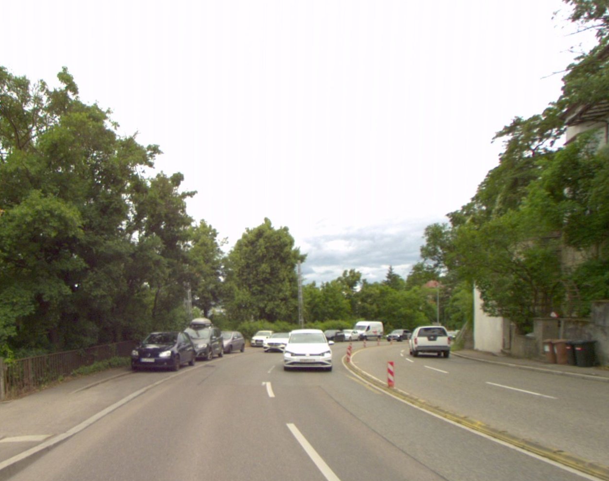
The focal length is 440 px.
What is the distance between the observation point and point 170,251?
18198mm

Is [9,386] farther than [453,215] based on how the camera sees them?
No

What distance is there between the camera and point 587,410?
1021 centimetres

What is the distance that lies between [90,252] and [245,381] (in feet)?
21.2

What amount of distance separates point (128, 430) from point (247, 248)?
44.9 metres

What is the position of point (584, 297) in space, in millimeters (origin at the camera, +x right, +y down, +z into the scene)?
(10570, 2534, 20882)

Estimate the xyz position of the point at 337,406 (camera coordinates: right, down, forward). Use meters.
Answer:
(0.70, 3.56, 9.58)

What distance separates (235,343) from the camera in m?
27.3

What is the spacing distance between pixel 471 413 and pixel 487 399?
213 cm

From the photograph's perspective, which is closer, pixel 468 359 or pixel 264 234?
pixel 468 359

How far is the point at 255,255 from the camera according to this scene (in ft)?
168

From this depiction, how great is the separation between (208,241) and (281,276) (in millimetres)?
15980

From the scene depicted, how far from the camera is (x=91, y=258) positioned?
1281 centimetres

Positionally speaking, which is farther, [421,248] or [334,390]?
[421,248]

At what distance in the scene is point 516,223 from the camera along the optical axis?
21912 millimetres

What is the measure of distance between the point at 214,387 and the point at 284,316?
41042mm

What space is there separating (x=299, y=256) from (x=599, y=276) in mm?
33926

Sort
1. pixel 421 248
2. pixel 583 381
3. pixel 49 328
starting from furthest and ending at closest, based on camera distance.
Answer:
pixel 421 248, pixel 583 381, pixel 49 328

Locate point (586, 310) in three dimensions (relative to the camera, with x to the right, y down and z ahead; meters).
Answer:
(10.42, 2.96, 20.38)

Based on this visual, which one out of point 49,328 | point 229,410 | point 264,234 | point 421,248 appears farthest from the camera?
point 264,234

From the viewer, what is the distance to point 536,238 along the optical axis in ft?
85.8

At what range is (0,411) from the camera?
781cm

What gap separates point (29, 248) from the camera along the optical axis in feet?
34.0
